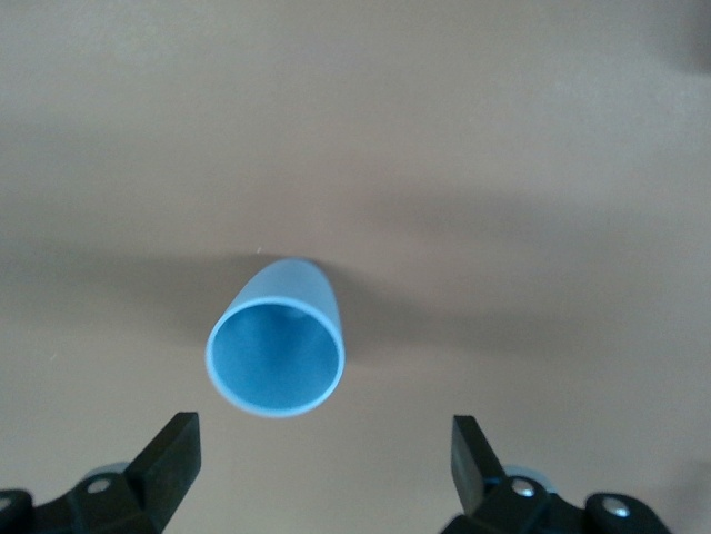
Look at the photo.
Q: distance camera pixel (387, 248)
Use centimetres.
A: Around 33.4 centimetres.
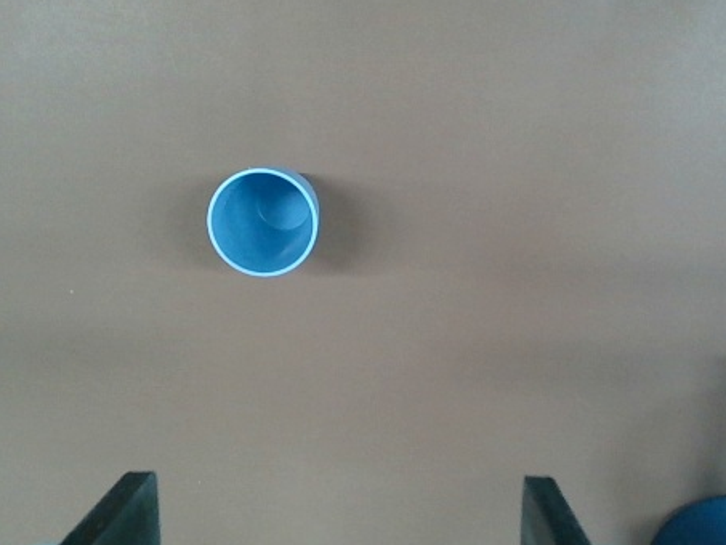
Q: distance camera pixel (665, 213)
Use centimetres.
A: Around 54.2 centimetres.
